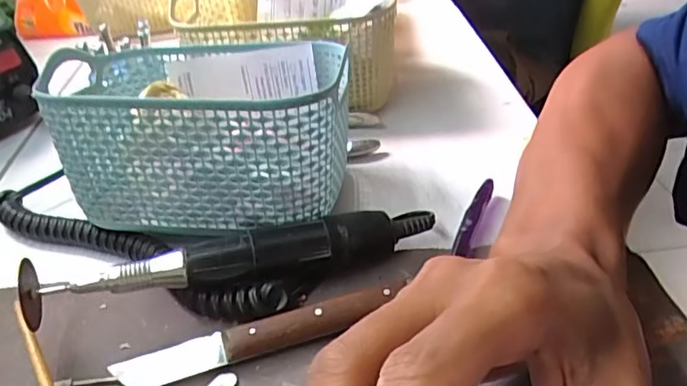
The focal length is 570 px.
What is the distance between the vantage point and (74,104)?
0.927 ft

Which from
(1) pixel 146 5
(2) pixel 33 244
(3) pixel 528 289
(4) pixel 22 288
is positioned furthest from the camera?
(1) pixel 146 5

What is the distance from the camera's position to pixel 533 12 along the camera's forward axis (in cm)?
110.0

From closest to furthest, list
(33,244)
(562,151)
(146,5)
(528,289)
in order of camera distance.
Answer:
(528,289) < (562,151) < (33,244) < (146,5)

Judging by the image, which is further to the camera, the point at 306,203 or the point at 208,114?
the point at 306,203

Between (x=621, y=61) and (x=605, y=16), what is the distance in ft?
2.409

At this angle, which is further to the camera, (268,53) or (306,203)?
(268,53)

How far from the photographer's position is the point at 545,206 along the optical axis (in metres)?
0.261

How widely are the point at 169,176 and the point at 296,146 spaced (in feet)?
0.228

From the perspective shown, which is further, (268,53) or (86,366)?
(268,53)

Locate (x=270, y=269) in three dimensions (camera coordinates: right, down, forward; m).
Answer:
(-0.036, 0.038, 0.283)

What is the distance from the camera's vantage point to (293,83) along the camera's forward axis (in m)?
0.371

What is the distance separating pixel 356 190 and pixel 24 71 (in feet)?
0.980

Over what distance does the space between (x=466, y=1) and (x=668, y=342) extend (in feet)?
2.867

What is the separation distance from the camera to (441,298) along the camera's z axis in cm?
16.4

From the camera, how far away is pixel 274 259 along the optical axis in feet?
0.922

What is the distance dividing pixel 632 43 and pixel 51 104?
344mm

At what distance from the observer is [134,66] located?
0.381 m

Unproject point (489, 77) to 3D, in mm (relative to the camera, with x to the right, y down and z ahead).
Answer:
(121, -96, 476)

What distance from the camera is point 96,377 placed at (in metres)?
0.260

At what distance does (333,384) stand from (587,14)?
3.361 feet

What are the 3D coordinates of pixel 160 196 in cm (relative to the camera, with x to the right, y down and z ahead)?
(-9.7, 0.2, 30.2)

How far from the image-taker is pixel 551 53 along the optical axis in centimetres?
115.6
